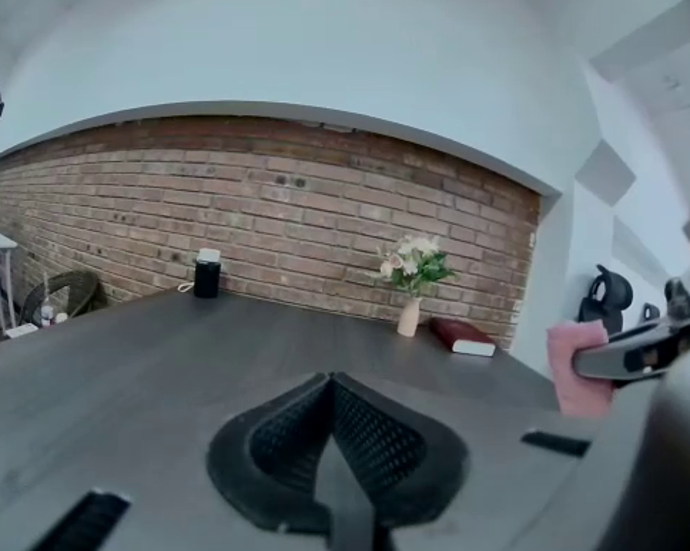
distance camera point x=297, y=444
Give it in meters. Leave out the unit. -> 0.073
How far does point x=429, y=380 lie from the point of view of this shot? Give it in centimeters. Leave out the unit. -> 43.2
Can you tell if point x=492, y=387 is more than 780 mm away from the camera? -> no
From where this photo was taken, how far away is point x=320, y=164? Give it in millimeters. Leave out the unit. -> 713
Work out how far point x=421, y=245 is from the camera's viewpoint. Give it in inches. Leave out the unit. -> 22.8
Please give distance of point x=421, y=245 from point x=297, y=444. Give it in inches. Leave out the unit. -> 22.7
